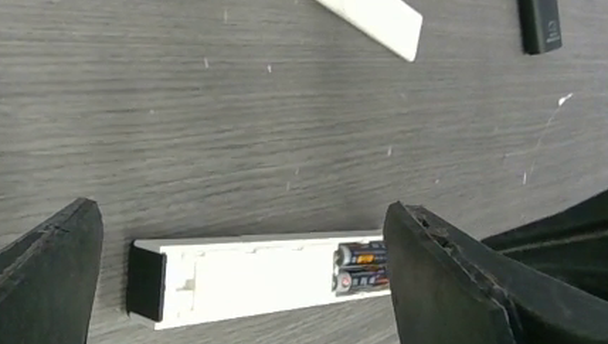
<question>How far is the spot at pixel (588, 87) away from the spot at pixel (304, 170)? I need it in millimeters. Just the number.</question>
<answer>342</answer>
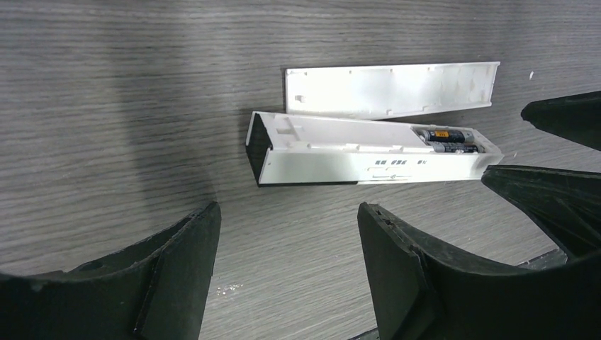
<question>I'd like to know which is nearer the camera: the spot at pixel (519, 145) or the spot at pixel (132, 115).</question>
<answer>spot at pixel (132, 115)</answer>
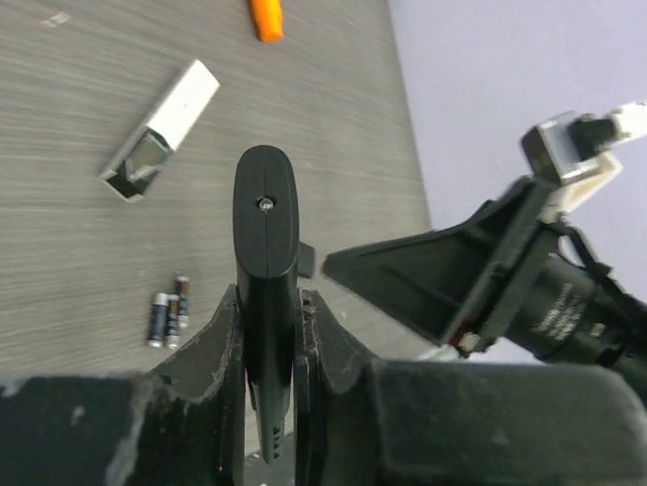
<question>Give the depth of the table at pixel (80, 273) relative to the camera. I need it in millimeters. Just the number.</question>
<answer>295</answer>
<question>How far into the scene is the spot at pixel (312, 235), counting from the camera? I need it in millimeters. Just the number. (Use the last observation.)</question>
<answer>534</answer>
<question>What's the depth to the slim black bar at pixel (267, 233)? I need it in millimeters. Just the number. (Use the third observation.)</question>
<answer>92</answer>
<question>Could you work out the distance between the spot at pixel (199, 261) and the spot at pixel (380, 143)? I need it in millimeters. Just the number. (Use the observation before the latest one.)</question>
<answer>96</answer>
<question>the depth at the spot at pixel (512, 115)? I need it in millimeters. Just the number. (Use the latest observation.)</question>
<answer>805</answer>
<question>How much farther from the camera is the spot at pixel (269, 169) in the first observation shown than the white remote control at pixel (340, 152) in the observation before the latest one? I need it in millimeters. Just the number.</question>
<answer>142</answer>
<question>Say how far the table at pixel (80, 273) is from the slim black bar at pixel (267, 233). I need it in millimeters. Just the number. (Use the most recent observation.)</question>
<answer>260</answer>
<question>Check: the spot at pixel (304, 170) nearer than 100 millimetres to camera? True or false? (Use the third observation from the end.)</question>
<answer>false</answer>
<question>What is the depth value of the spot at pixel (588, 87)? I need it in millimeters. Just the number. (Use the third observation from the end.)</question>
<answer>525</answer>
